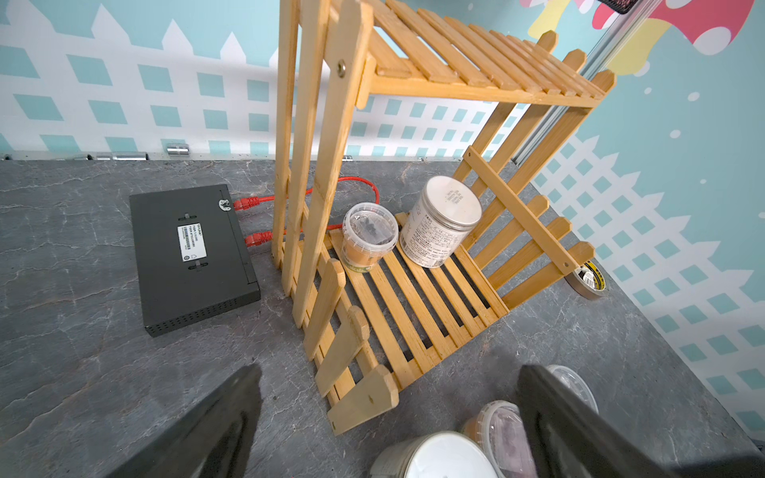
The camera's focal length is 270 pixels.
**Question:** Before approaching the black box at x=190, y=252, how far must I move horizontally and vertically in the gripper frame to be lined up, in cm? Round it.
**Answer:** left by 21cm, then down by 6cm

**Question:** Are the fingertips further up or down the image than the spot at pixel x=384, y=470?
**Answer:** up

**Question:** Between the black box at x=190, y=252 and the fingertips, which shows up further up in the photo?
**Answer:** the black box at x=190, y=252

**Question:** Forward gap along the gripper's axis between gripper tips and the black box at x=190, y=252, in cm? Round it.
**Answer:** 19cm

